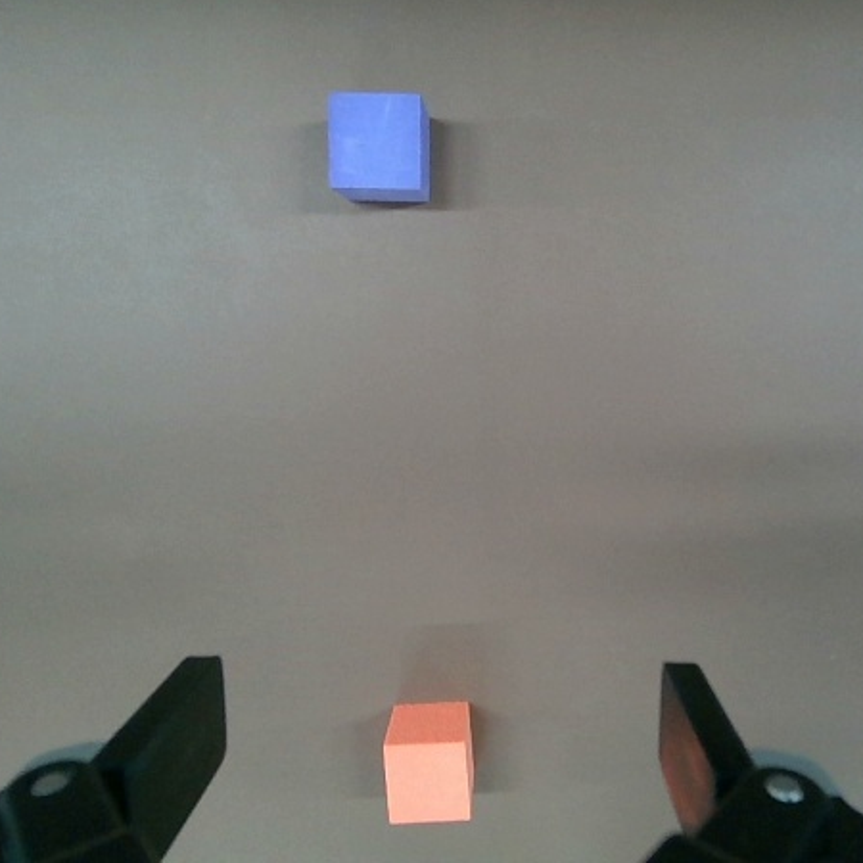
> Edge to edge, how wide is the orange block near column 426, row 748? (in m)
About 0.065 metres.
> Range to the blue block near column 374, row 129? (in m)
I'd estimate 0.473 metres.
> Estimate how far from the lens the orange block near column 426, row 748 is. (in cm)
Maybe 54.0 centimetres.
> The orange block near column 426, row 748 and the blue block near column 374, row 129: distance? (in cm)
43.4 centimetres or so.
